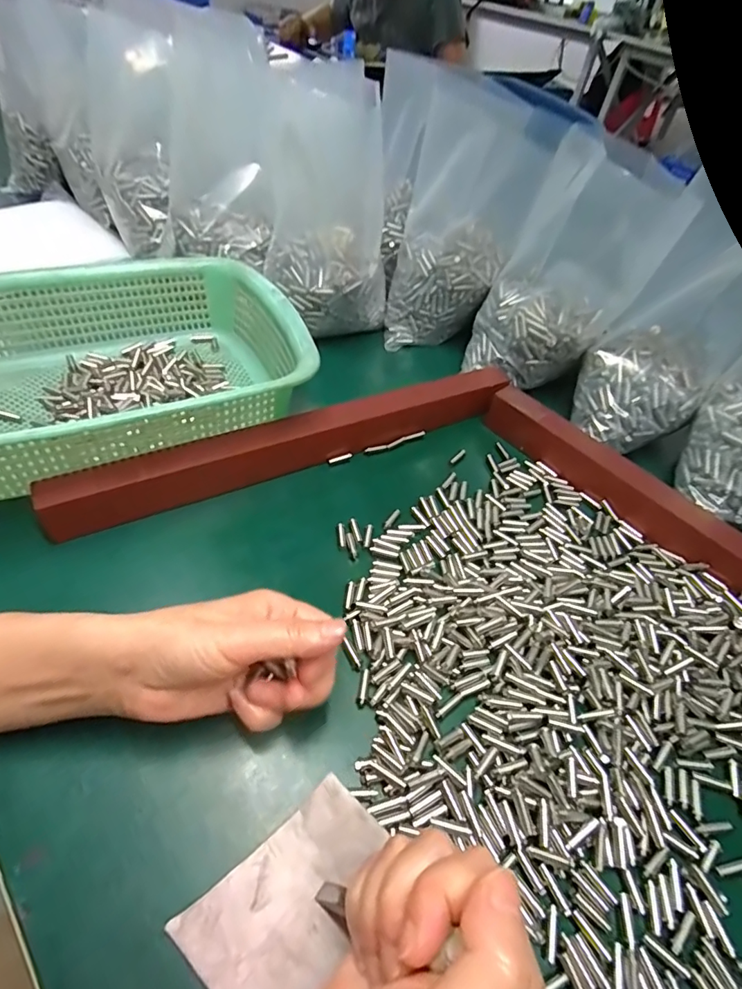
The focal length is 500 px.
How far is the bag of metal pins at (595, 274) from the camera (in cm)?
47.3
